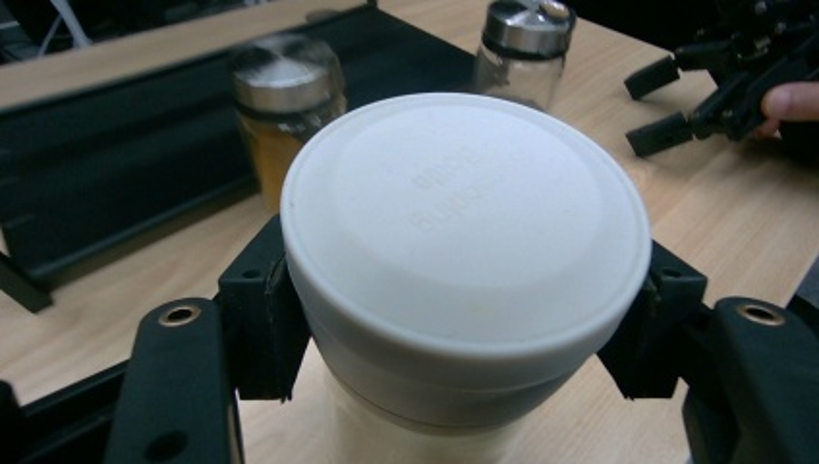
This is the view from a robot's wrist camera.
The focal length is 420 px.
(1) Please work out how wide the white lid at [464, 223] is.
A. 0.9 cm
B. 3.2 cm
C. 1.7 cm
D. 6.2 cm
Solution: D
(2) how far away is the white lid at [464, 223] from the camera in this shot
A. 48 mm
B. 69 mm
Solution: B
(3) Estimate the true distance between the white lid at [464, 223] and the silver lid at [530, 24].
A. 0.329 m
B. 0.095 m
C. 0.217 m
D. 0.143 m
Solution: C
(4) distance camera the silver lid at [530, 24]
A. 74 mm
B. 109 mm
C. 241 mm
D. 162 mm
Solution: C
